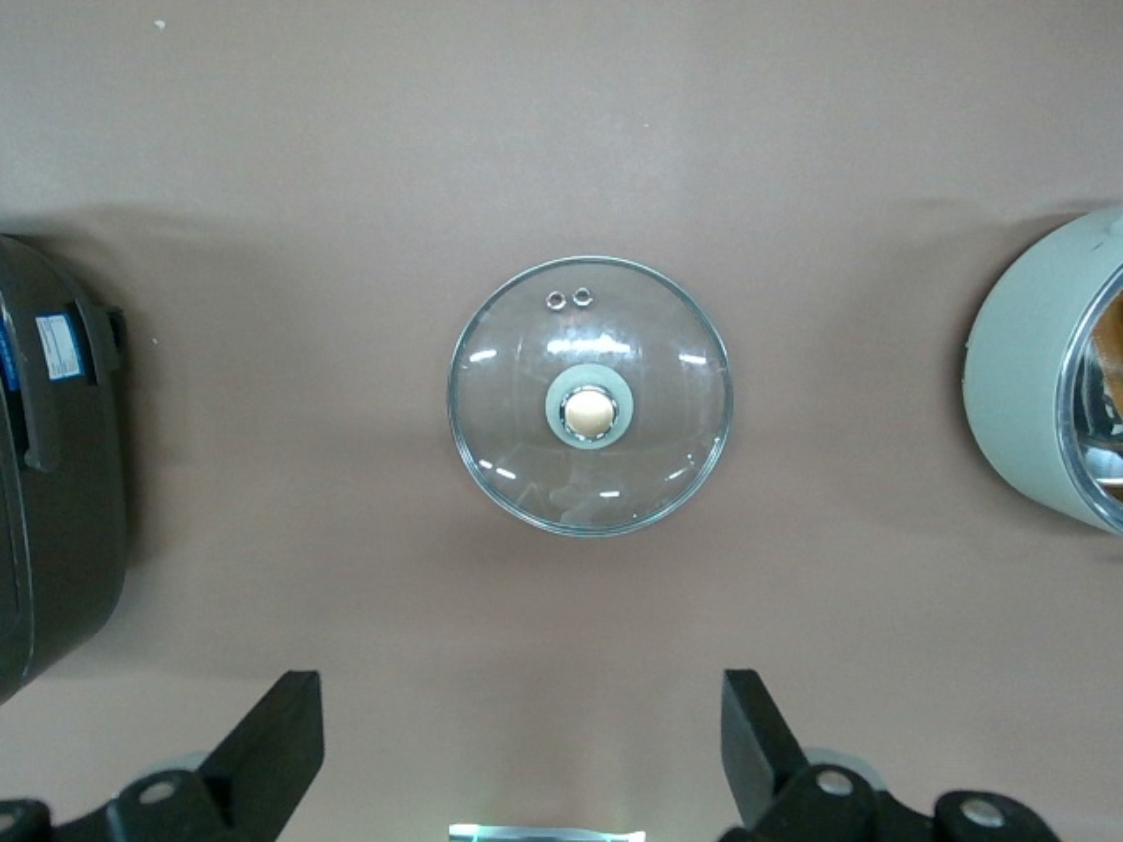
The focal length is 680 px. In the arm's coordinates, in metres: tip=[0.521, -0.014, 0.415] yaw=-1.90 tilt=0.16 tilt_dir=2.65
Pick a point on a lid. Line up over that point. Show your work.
Lid: at (590, 386)
Going straight down, the gripper lands at: (565, 387)
Offset right in the picture: about 0.020 m
Offset up in the picture: about 0.001 m
Picture right, in the arm's axes = (cos(yaw), sin(yaw)) = (cos(-1.90), sin(-1.90)) = (-0.323, -0.946)
Picture up, in the arm's axes = (-sin(yaw), cos(yaw)) = (0.946, -0.323)
Move = offset right * picture right + offset up * picture up = 0.020 * (-0.323, -0.946) + 0.001 * (0.946, -0.323) = (-0.006, -0.019) m
Goal = tip + move = (0.521, -0.014) + (-0.006, -0.019) = (0.515, -0.033) m
Length of the move = sqrt((-0.006)^2 + (-0.019)^2) = 0.01992 m
Lined up before the move (within 0.02 m)? 0.01992 < 0.02, so yes
